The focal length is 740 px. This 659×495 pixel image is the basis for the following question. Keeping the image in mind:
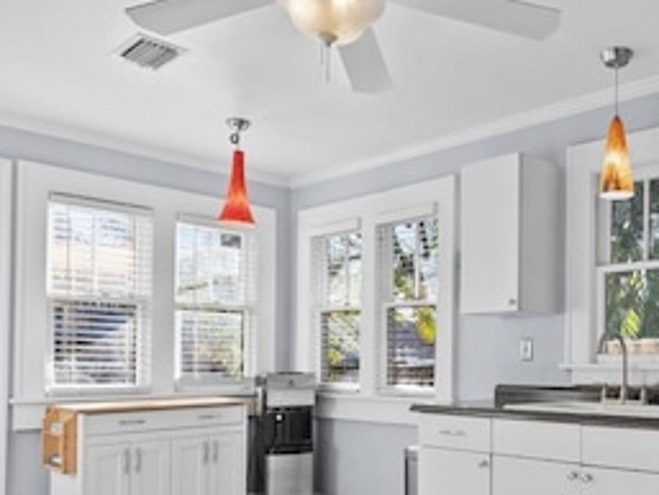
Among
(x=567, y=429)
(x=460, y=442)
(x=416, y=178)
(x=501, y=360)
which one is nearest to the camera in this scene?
(x=567, y=429)

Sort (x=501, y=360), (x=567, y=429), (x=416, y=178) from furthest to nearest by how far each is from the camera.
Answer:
(x=416, y=178) → (x=501, y=360) → (x=567, y=429)

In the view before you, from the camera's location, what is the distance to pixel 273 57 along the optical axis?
371cm

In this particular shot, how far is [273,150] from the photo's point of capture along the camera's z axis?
207 inches

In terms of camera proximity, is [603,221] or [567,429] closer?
[567,429]

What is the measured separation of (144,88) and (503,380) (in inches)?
95.0

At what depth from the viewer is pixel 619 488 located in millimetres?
2643

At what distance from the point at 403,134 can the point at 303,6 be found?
8.49 ft

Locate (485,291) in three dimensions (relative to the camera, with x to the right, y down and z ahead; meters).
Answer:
(0.84, 0.23, 3.91)

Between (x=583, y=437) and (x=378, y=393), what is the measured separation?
225 cm

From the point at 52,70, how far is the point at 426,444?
252cm

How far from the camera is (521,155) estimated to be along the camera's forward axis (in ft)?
12.6

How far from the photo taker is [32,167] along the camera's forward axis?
4.97 m

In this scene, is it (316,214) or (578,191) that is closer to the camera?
(578,191)

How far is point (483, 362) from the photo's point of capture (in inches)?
168

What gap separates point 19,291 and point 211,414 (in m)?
1.25

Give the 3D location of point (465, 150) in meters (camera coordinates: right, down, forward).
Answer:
(0.84, -0.59, 4.59)

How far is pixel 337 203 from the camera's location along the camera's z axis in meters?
5.47

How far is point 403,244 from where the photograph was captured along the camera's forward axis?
5.01 m

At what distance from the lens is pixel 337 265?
18.3ft

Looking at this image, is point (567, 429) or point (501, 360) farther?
point (501, 360)

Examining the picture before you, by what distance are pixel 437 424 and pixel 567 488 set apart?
2.85ft

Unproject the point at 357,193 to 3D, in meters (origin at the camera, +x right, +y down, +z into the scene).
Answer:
(0.23, -0.36, 5.39)
